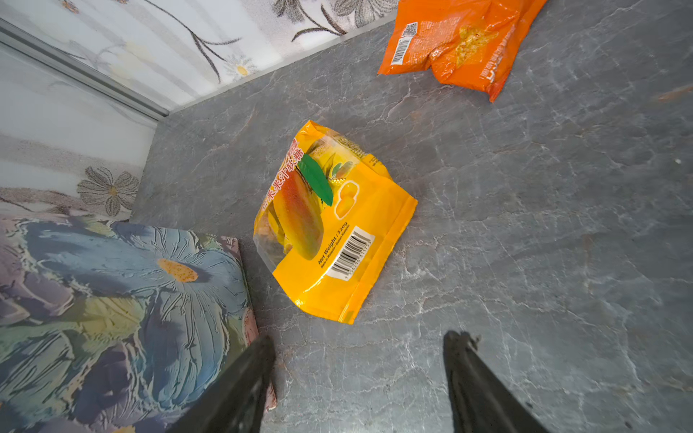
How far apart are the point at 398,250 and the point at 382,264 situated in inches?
0.98

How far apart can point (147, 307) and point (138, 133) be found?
1.952 ft

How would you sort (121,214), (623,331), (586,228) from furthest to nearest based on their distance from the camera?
1. (121,214)
2. (586,228)
3. (623,331)

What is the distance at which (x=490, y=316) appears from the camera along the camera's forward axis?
19.8 cm

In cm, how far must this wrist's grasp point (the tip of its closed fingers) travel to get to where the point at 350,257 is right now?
11.1

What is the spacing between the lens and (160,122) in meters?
0.61

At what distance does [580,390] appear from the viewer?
16.5 centimetres

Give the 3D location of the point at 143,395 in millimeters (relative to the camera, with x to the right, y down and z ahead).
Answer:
(-140, 116, 163)

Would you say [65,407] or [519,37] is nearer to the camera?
[65,407]

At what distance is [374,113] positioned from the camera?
30.4 cm

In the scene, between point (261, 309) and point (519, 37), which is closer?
point (519, 37)

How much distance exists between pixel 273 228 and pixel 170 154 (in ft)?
1.49

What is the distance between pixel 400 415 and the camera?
0.694ft

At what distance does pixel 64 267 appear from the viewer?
0.496ft

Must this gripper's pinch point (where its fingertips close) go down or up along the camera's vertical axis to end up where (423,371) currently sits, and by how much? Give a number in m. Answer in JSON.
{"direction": "down", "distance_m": 0.080}

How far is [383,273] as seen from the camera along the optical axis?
248 mm

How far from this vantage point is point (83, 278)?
0.510ft

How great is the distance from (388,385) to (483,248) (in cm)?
14.2

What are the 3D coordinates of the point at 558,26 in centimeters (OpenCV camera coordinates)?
(19.3, -16.1, 22.9)

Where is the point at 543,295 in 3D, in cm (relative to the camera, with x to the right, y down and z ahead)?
(14.6, 6.1, 18.6)

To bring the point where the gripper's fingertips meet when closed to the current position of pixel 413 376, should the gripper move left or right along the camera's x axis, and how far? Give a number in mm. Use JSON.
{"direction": "right", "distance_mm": 53}

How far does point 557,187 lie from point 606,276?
0.07 meters

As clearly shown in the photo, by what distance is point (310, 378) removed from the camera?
0.845 ft

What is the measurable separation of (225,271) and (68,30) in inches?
21.03

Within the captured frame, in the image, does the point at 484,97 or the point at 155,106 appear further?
the point at 155,106

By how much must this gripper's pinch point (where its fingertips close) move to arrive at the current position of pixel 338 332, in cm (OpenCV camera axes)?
(-1.5, 6.9, 16.0)

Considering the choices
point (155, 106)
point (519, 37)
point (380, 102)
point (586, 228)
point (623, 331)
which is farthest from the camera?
point (155, 106)
